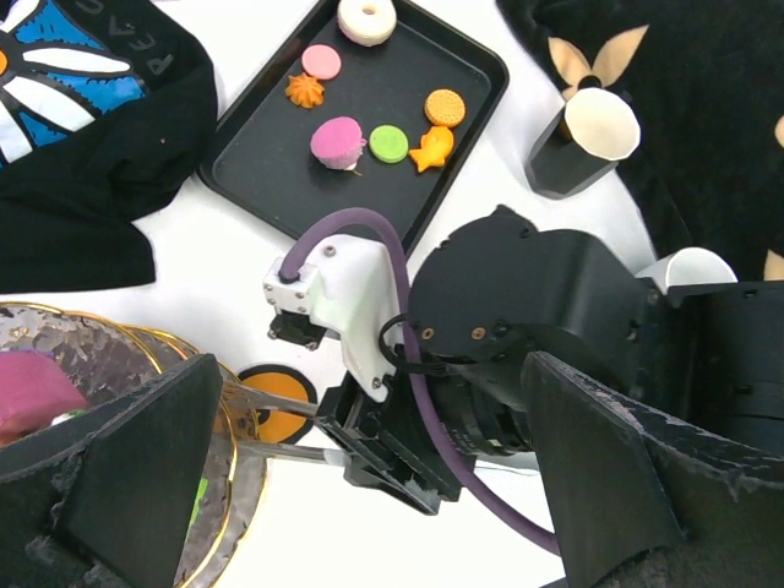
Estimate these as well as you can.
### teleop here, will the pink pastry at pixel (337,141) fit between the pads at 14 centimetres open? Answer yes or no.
Yes

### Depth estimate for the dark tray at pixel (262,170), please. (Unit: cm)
55.8

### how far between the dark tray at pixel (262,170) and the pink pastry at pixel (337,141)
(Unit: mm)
85

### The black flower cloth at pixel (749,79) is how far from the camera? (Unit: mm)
526

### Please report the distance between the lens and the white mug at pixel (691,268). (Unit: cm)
54.7

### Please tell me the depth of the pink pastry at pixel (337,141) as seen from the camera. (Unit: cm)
54.9

